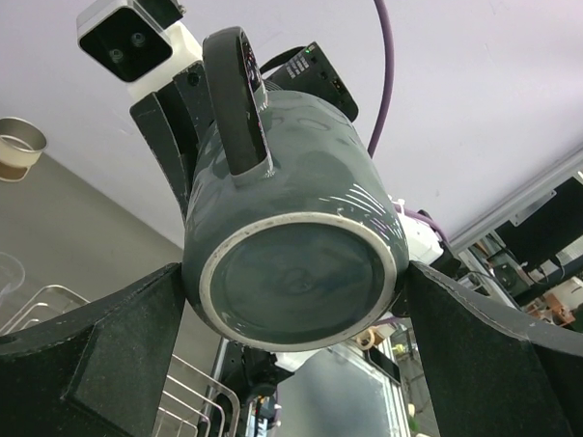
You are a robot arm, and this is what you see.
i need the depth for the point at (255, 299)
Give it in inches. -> ~5.3 in
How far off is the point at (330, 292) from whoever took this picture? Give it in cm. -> ~13.4 cm
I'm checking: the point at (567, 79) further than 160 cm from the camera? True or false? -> false
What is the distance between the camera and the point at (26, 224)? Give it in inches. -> ~23.9 in
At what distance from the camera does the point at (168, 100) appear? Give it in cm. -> ~22.2 cm
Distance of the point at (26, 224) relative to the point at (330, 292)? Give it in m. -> ~0.650 m
